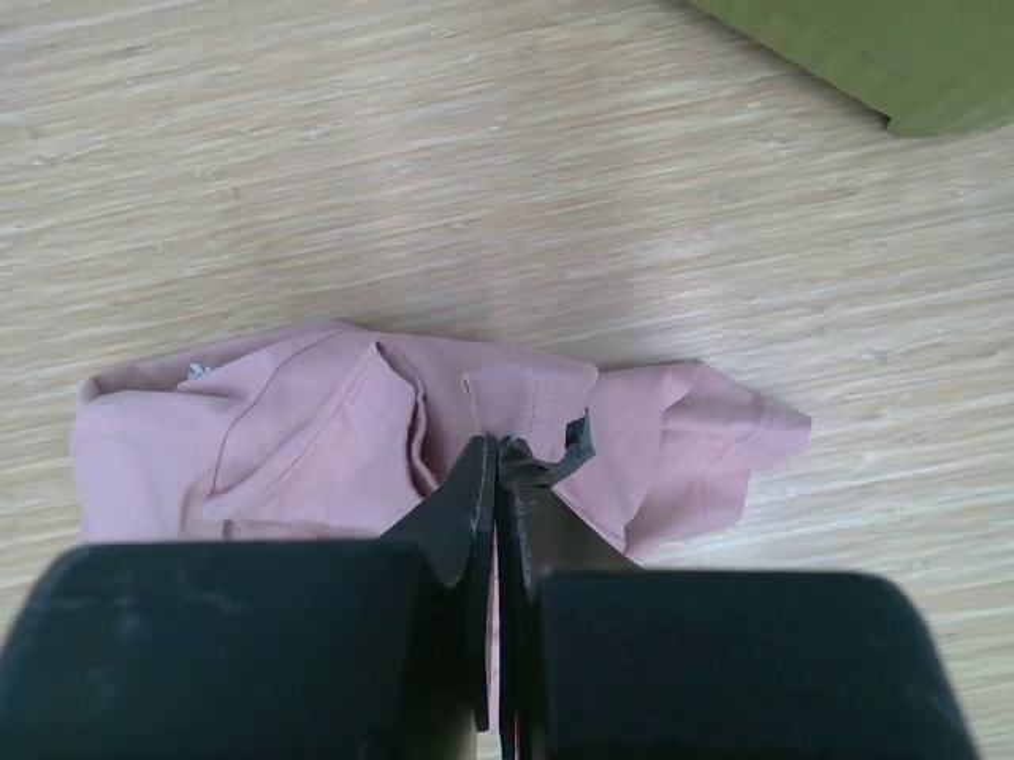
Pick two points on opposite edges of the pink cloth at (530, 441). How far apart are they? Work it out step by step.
Real span ≈ 36.6 cm
Endpoints: (75, 428), (799, 449)
Apparent span = √((799 - 75)² + (449 - 428)²) = 724 px
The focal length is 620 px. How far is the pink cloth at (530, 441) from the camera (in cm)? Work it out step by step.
Distance = focal length × real span / apparent span = 620 × 36.6 / 724 = 31.3 cm
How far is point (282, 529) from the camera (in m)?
0.322
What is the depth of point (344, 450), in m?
0.316
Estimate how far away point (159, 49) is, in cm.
34.9
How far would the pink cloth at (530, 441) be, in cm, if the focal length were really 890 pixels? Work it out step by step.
Distance = focal length × real span / apparent span = 890 × 36.6 / 724 = 45.0 cm
